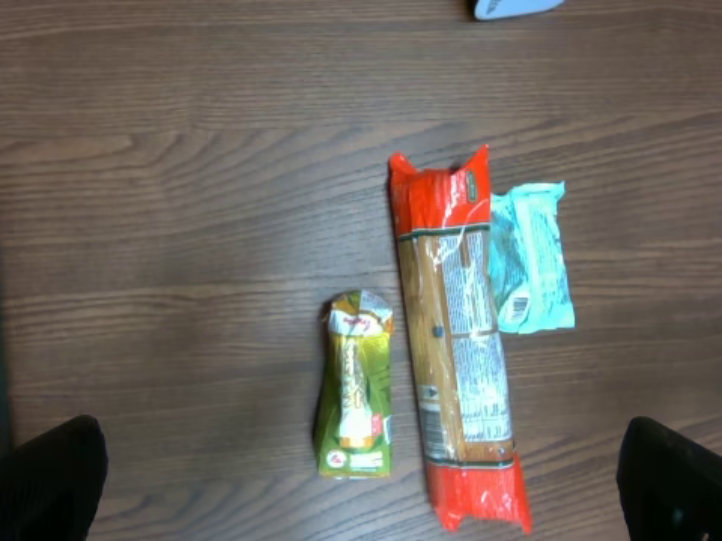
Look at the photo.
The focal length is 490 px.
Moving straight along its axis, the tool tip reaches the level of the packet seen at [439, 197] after 0.29 m.
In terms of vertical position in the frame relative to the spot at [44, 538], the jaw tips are further up.
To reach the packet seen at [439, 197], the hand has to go right.
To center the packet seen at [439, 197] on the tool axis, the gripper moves 0.06 m right and 0.04 m down.
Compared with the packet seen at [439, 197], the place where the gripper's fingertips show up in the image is lower.
